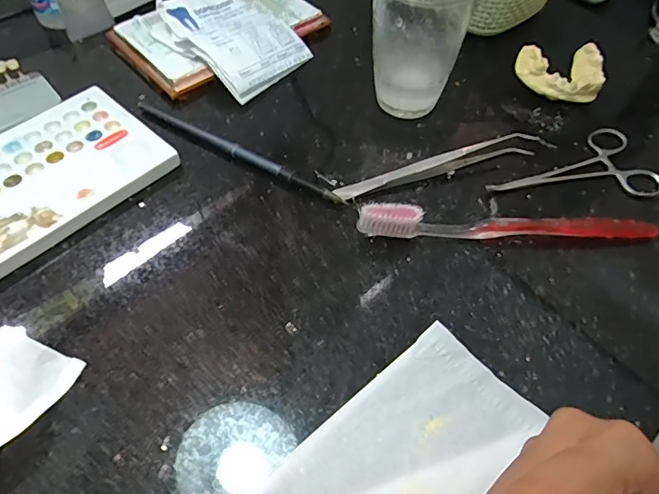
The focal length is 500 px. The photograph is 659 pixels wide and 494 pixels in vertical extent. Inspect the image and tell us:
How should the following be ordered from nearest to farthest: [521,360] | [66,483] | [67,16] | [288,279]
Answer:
[66,483], [521,360], [288,279], [67,16]

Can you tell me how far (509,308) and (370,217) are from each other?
0.311 ft

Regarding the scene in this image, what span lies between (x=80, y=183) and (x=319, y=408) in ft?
0.650

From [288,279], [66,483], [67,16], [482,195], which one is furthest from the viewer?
[67,16]

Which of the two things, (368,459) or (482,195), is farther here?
(482,195)

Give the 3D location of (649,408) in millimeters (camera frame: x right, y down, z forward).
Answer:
(163, 82, 246)

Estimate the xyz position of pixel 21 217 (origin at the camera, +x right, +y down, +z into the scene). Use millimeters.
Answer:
(-176, -17, 294)

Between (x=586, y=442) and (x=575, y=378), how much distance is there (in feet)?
0.336

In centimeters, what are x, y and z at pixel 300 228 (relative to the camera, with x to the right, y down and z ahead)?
(-1.8, -1.2, 30.9)

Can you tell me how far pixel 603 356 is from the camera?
0.263 metres

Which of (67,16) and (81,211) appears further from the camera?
(67,16)

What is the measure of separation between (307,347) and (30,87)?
0.283m

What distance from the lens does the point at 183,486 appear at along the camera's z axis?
0.226m

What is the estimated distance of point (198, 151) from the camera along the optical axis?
0.344m

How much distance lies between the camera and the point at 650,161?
1.111ft

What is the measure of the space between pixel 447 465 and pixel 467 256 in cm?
12.1

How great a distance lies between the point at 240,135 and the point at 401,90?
117 millimetres

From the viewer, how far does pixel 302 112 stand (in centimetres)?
36.7

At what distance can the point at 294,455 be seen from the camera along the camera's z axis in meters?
0.231

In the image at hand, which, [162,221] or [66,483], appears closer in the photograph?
[66,483]

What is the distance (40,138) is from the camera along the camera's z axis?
333mm

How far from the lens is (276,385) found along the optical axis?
25.2 centimetres

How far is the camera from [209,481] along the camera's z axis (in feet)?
0.742
